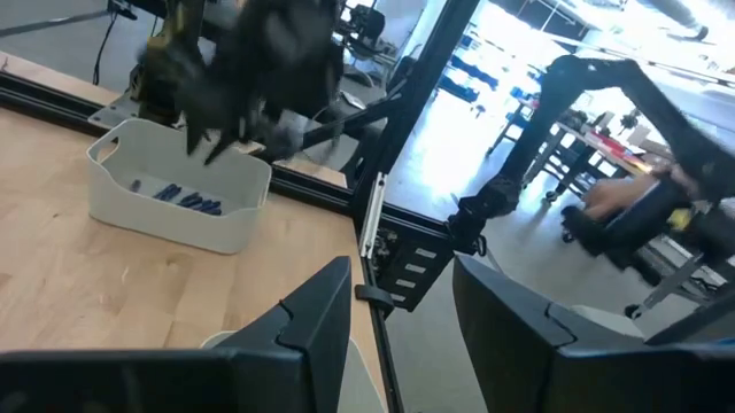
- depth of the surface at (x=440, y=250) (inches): 29.9
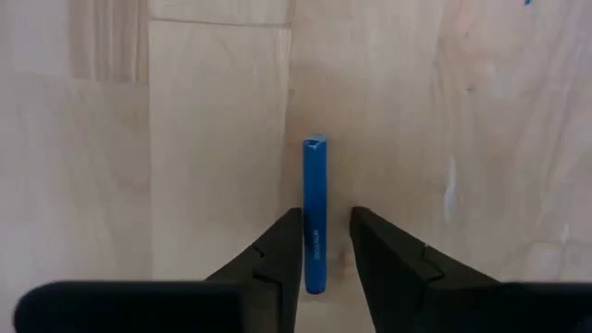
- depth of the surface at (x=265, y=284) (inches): 2.1
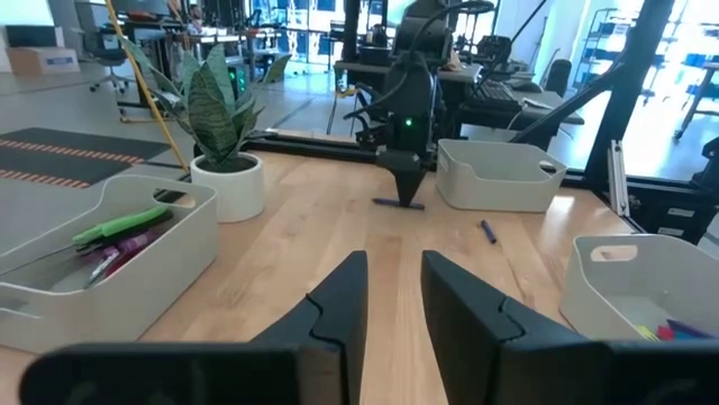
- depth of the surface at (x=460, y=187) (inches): 22.4
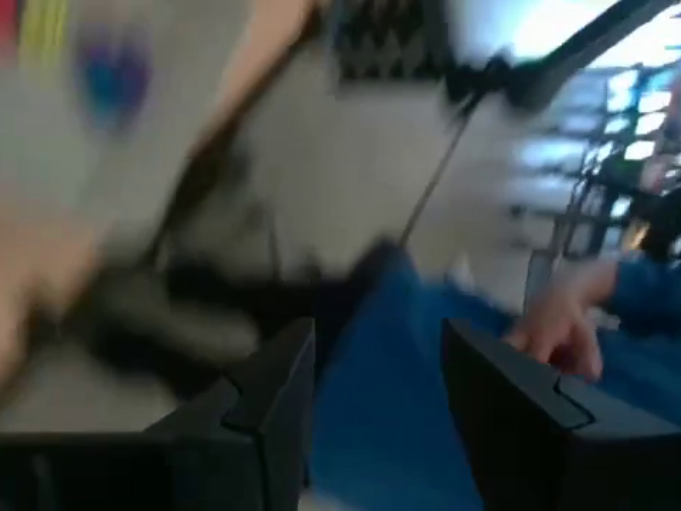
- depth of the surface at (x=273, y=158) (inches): 63.4
